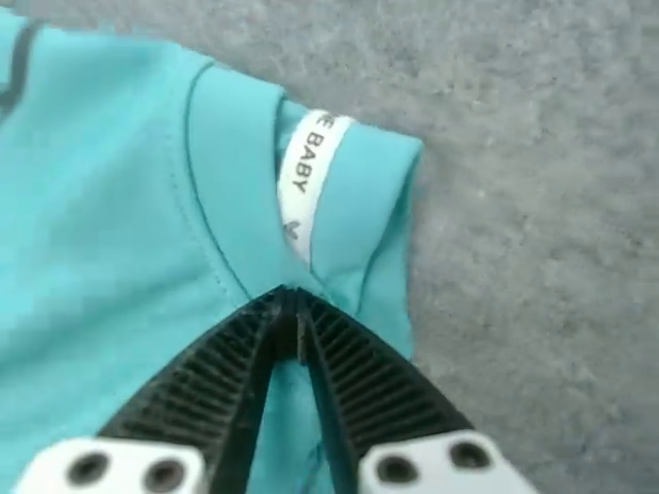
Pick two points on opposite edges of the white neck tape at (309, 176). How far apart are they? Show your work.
Real size ≈ 3.3 cm
Edge pixels: (289, 238), (326, 112)
Apparent size = sqrt((326 - 289)^2 + (238 - 112)^2) = 131 px
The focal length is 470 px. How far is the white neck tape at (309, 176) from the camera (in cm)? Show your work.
Depth = focal length * real size / apparent size = 470 * 3.3 / 131 = 11.8 cm
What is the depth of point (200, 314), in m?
0.122
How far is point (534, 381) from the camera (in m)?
0.127
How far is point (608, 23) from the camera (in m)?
0.119
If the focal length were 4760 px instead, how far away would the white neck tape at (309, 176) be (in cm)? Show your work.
Depth = focal length * real size / apparent size = 4760 * 3.3 / 131 = 119.9 cm
